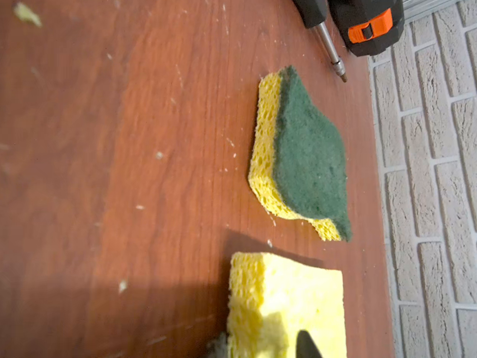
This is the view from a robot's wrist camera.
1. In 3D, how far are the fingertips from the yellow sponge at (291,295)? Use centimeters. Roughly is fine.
2 cm
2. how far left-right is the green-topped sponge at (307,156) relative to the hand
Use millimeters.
25 mm right
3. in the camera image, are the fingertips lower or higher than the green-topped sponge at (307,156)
lower
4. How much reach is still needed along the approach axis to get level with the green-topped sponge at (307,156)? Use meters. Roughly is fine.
0.07 m
